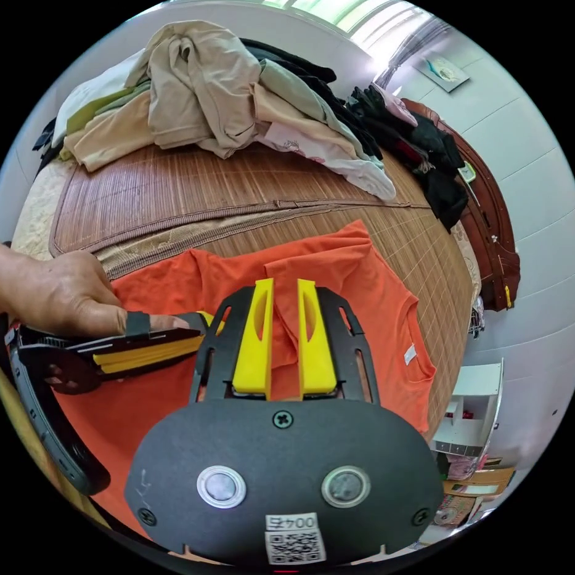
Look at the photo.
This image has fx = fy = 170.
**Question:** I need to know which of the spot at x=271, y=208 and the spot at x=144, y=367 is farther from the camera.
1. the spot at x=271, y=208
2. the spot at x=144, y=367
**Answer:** 1

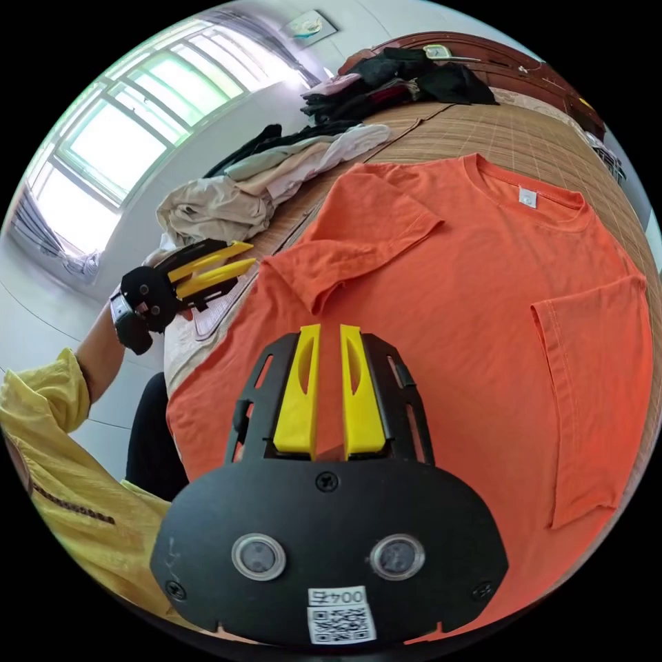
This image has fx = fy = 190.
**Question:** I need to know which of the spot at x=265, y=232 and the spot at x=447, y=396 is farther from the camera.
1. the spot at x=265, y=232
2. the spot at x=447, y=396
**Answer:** 1

